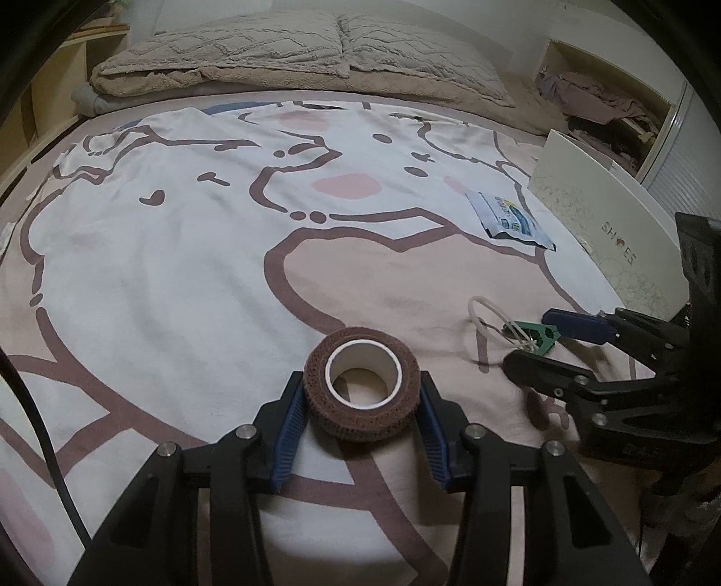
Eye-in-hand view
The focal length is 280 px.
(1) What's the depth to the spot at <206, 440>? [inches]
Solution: 3.6 in
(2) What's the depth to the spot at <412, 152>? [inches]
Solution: 11.8 in
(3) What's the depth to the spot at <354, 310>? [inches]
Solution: 5.7 in
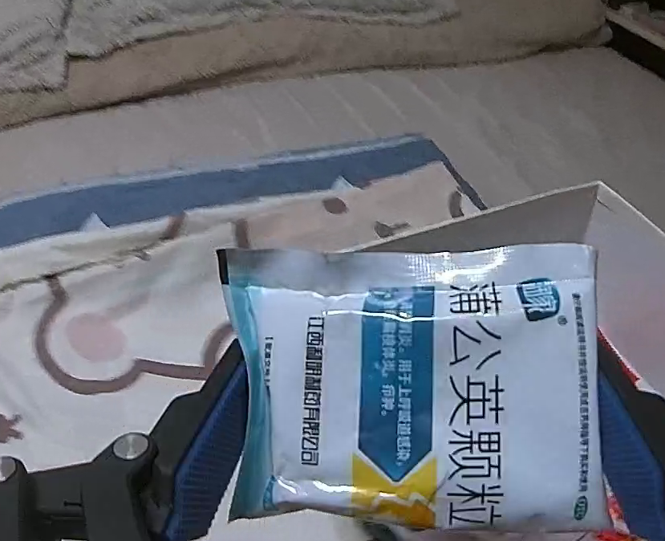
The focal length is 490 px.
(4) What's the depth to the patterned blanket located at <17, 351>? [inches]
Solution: 12.5 in
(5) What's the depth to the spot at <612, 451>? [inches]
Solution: 3.2 in
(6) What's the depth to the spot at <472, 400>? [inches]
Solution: 3.7 in
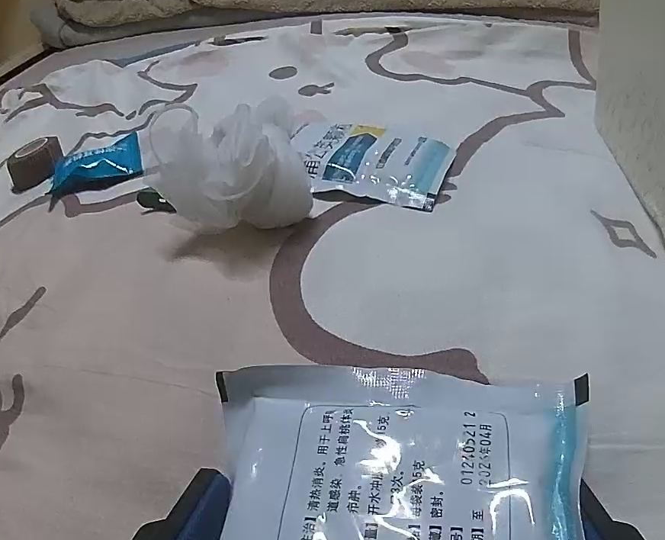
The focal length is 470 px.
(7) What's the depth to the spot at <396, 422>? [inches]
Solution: 4.1 in
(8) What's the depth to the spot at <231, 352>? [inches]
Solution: 5.7 in
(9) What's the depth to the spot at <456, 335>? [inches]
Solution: 5.5 in
